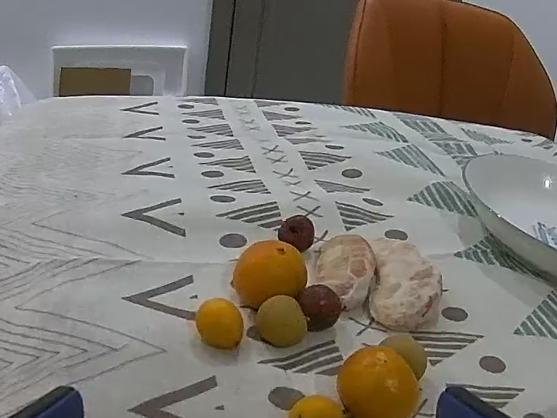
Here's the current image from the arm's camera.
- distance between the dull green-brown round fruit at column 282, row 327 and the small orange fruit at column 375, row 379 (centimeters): 6.3
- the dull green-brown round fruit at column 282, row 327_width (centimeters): 2.5
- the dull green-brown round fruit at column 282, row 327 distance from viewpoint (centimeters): 27.8
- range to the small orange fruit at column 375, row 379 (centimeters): 23.2
